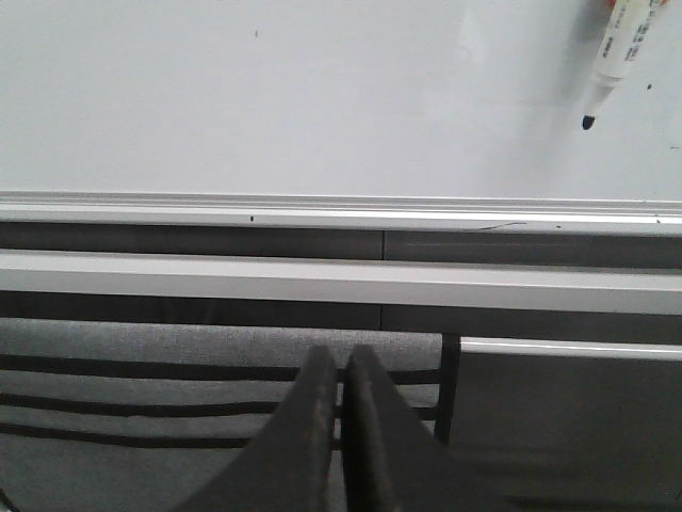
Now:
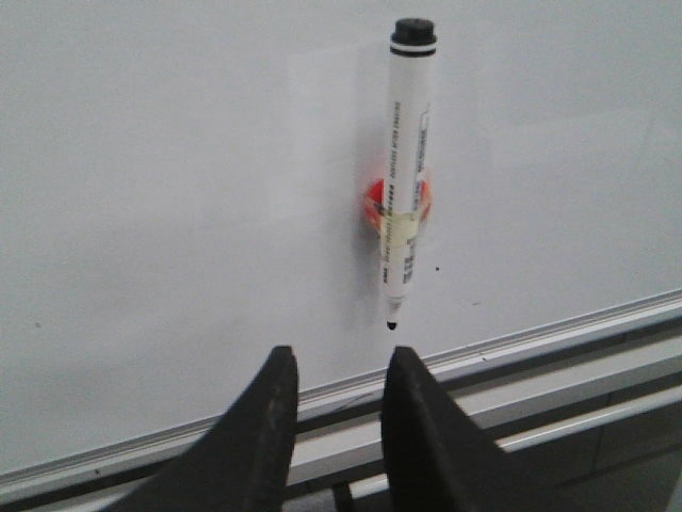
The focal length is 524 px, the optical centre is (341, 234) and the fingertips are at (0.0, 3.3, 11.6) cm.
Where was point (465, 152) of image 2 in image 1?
out of view
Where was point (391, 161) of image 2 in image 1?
out of view
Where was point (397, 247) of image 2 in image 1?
[635, 6]
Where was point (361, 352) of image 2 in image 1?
[533, 170]
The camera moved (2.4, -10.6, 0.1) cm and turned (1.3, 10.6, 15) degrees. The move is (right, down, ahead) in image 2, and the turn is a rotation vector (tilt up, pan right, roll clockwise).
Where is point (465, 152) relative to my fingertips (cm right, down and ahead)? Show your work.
Same point in image 1: out of view, so can't triangulate
Depth ≈ 22.7 cm
Right of the camera = (x − centre x) × depth / focal length = (465 − 341) × 22.7 / 524 = 5.4 cm
Down from the camera = (y − centre y) × depth / focal length = (152 − 234) × 22.7 / 524 = -3.6 cm
From the fingertips = (right, down, depth) − fingertips = (5.4, -3.6, 22.7) − (0.0, 3.3, 11.6) = (5.4, -6.9, 11.1) cm
Would closing now pinch that exact spot? no
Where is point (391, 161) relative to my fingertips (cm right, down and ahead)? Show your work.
Same point in image 1: out of view, so can't triangulate
Depth ≈ 19.4 cm
Right of the camera = (x − centre x) × depth / focal length = (391 − 341) × 19.4 / 524 = 1.9 cm
Down from the camera = (y − centre y) × depth / focal length = (161 − 234) × 19.4 / 524 = -2.7 cm
From the fingertips = (right, down, depth) − fingertips = (1.9, -2.7, 19.4) − (0.0, 3.3, 11.6) = (1.9, -6.0, 7.8) cm
Would closing now pinch that exact spot? no
